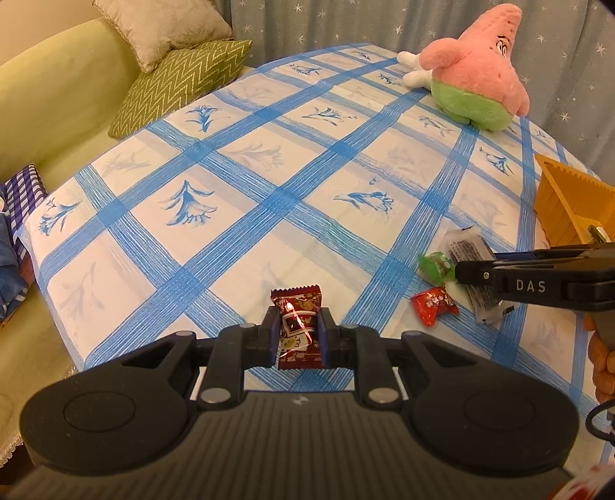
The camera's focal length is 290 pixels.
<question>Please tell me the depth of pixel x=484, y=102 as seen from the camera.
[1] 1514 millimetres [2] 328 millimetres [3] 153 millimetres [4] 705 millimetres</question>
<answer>[2]</answer>
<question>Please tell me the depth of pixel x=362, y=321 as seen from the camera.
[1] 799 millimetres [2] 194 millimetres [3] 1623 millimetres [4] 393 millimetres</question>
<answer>[2]</answer>
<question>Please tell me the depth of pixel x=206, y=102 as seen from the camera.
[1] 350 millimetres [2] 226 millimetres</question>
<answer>[1]</answer>
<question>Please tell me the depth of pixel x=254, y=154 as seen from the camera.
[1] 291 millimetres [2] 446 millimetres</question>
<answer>[1]</answer>
